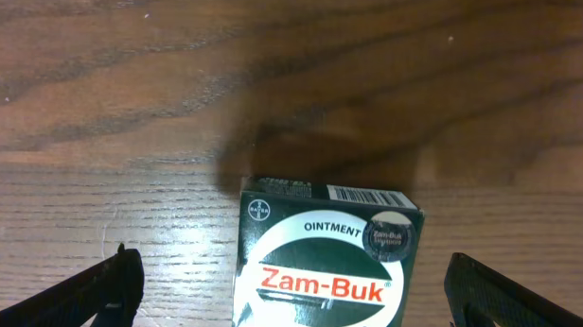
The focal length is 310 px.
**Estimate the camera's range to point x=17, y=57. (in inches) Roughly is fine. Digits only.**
5

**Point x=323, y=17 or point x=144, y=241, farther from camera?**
point x=144, y=241

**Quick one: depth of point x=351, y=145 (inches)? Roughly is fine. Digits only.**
5

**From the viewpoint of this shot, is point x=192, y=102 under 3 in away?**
nope

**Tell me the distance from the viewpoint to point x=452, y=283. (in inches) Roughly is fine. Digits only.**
4

